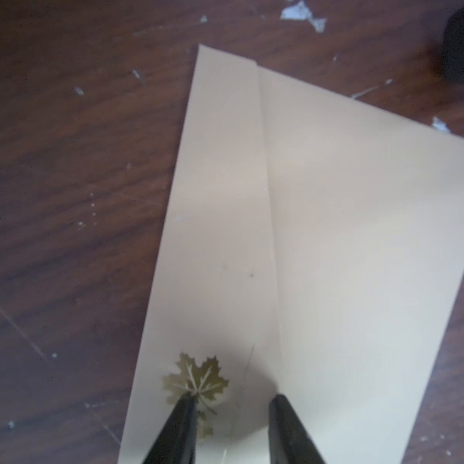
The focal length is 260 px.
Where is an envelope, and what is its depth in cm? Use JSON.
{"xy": [360, 241], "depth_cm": 9.2}
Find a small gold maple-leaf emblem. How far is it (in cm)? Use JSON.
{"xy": [195, 381], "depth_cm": 9.2}
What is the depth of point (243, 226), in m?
0.09
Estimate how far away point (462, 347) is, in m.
0.10
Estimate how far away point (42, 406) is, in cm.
9.3
